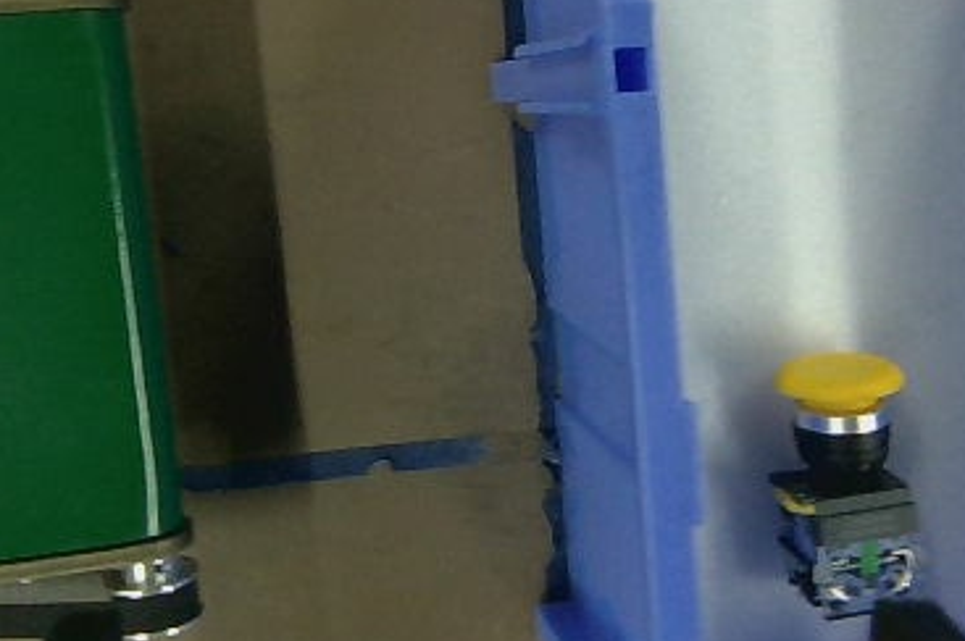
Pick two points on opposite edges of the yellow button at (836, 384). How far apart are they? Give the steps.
Actual size ≈ 3.9 cm
Endpoints: (776, 384), (905, 384)
Apparent size = 905 - 776 = 129 px
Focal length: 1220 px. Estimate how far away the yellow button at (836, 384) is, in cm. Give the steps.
Depth = focal length × actual size / apparent size = 1220 × 3.9 / 129 = 36.9 cm
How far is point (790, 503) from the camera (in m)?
0.391
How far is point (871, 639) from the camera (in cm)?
14.5
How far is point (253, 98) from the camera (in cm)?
40.1
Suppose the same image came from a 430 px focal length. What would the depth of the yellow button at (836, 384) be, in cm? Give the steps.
Depth = focal length × actual size / apparent size = 430 × 3.9 / 129 = 13.0 cm
